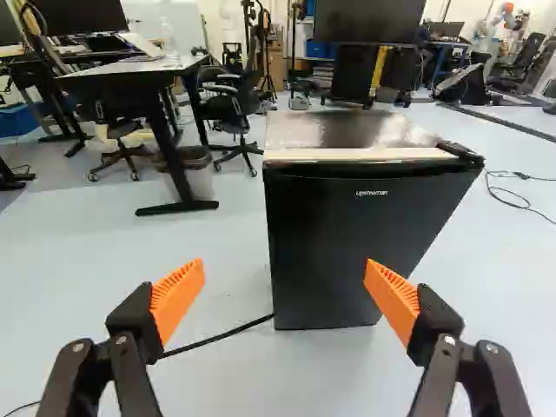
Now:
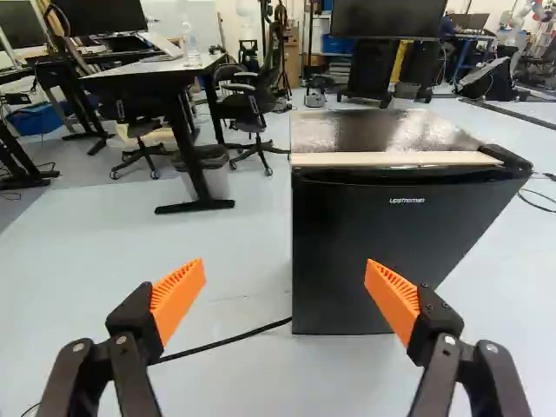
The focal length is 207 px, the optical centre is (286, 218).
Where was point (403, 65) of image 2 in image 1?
[383, 71]
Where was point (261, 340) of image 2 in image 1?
[245, 337]
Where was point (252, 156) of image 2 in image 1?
[236, 158]
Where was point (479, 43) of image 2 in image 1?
[454, 50]
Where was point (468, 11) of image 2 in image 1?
[444, 20]
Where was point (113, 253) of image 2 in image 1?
[92, 256]
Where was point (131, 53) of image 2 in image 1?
[111, 53]
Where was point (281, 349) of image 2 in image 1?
[265, 345]
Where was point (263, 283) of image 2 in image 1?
[247, 282]
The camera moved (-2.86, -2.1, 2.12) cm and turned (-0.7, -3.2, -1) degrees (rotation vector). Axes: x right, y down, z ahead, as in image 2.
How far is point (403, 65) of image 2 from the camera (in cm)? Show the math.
In image 1: (383, 71)
Lens distortion: small
Without the rotation = (383, 71) rotated by (0.7, 3.2, 1) degrees = (401, 65)
Parallax in x = 401 - 403 = -2 px, too small to triangulate
Depth by eye ≈ 365.6 cm
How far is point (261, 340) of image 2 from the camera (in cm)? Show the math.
In image 1: (245, 337)
Lens distortion: small
Without the rotation = (245, 337) rotated by (0.7, 3.2, 1) degrees = (255, 332)
Parallax in y = 332 - 340 = -8 px, too small to triangulate
Depth by eye ≈ 88.0 cm
